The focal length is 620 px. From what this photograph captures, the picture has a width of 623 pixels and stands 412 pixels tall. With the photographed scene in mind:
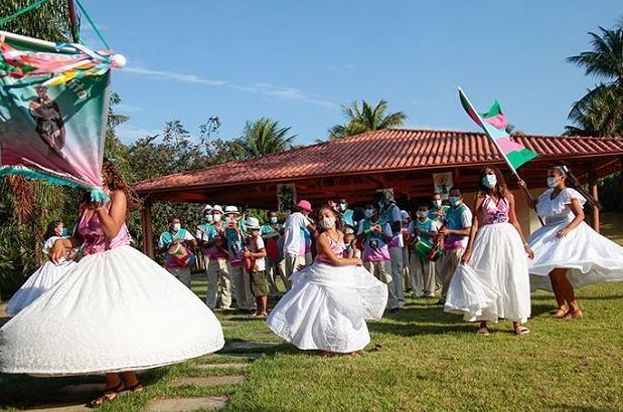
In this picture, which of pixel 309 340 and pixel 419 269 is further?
pixel 419 269

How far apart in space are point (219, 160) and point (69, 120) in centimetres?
2916

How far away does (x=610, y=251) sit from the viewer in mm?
8102

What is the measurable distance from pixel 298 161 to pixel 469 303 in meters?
13.2

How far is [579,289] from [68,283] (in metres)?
9.24

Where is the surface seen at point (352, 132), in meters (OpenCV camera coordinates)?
(2.74, -4.91, 41.63)

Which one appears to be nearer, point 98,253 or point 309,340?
point 98,253

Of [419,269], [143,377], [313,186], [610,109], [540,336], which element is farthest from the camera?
[610,109]

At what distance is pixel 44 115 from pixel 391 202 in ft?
26.1

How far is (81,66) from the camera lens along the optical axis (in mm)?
4767

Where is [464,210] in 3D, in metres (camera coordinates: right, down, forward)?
(2.52, 0.08, 10.32)

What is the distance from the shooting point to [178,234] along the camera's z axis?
42.3ft

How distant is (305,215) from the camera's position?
1061 cm

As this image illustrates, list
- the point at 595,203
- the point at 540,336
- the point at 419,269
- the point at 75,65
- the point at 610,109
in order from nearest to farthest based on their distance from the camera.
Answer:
the point at 75,65
the point at 540,336
the point at 595,203
the point at 419,269
the point at 610,109

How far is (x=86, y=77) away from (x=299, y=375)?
9.77 feet

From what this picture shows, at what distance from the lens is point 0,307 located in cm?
1542

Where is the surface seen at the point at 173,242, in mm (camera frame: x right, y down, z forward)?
(-2787, 744, 12585)

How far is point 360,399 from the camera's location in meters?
4.44

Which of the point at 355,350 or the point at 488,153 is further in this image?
the point at 488,153

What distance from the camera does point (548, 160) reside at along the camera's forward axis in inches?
666

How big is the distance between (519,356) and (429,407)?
195 cm

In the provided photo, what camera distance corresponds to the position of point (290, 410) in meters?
4.21

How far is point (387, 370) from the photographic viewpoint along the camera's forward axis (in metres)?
5.35
